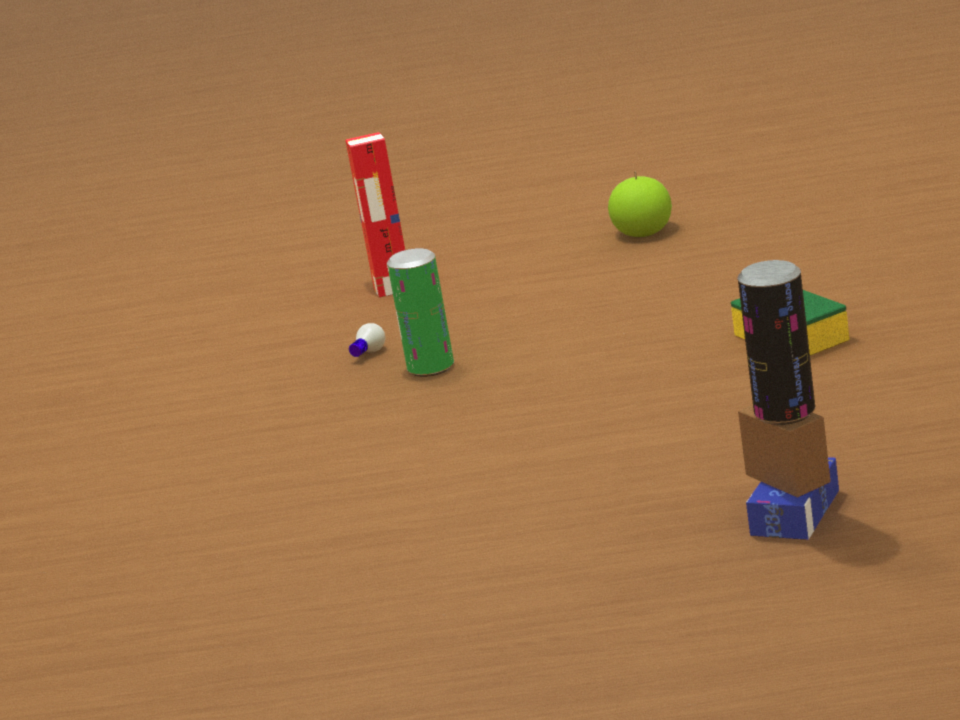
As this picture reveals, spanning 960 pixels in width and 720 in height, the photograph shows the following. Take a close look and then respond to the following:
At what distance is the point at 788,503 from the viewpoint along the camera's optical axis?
5.689 feet

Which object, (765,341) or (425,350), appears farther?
(425,350)

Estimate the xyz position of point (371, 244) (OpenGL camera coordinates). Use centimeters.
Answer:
(-13.2, 14.1, -246.2)

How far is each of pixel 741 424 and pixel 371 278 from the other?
88.1cm

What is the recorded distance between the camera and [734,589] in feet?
5.512

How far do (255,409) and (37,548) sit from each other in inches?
13.05

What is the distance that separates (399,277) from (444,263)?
0.392 metres

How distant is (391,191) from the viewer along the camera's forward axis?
2446mm

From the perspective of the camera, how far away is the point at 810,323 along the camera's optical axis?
2.093 meters

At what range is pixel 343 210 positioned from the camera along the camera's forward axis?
9.352 ft

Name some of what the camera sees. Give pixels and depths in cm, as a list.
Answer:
- can (776,342): 169.7 cm
- bulb (367,340): 229.5 cm

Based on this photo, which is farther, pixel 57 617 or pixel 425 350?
pixel 425 350

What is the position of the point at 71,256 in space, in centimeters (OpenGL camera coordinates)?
(-57.8, 14.6, -285.7)

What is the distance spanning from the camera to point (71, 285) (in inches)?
107.60

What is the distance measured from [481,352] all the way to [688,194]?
53.0cm

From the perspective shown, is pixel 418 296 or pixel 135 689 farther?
pixel 418 296

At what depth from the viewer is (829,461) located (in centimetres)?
179.6

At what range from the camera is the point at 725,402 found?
2.032 meters
